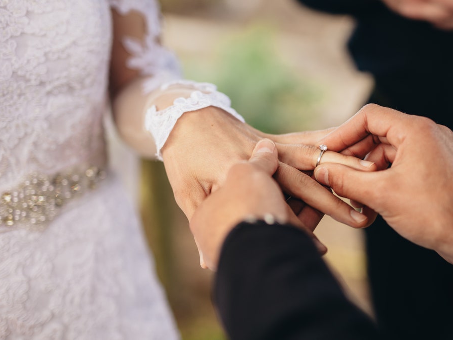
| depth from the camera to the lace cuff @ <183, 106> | 37.9 cm. |
